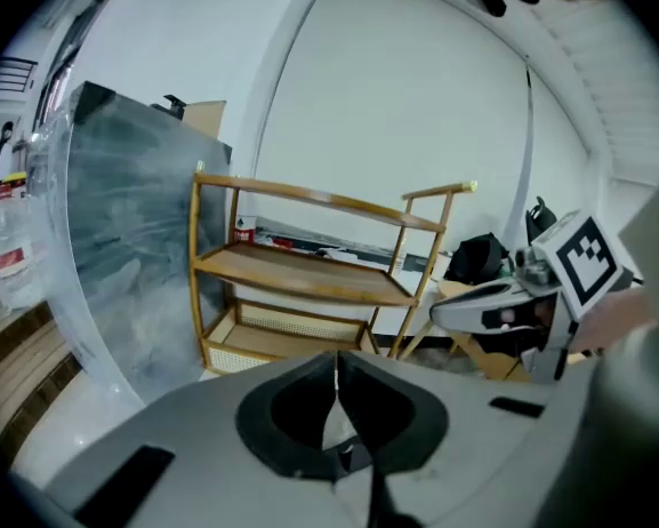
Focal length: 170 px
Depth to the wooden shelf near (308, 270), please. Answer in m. around 0.574 metres
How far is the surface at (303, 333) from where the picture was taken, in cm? around 79.0 centimetres
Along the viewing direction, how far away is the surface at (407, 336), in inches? around 33.2 inches
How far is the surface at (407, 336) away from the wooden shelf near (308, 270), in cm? around 66.8 centimetres
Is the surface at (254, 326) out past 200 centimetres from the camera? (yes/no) no
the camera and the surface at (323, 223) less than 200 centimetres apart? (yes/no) yes
